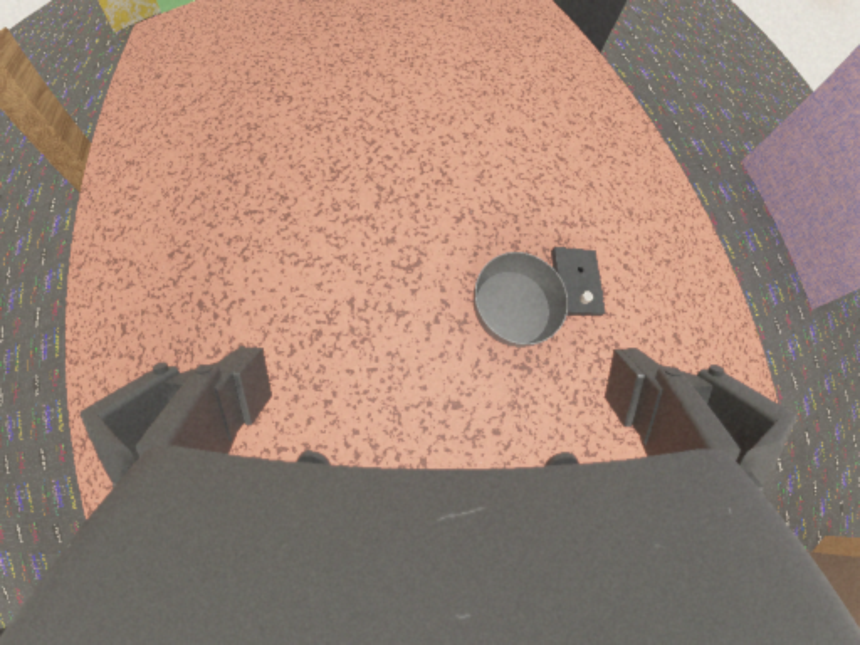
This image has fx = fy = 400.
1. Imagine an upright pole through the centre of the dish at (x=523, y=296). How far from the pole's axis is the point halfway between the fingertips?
157 mm
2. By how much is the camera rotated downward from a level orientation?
73 degrees
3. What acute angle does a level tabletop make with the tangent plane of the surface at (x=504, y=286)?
0 degrees
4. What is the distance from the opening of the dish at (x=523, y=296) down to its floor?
33 mm
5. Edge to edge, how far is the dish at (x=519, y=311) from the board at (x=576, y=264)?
8 mm
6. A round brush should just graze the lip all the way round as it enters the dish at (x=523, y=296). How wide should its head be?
92 mm
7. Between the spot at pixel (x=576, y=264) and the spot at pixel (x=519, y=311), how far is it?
90 mm
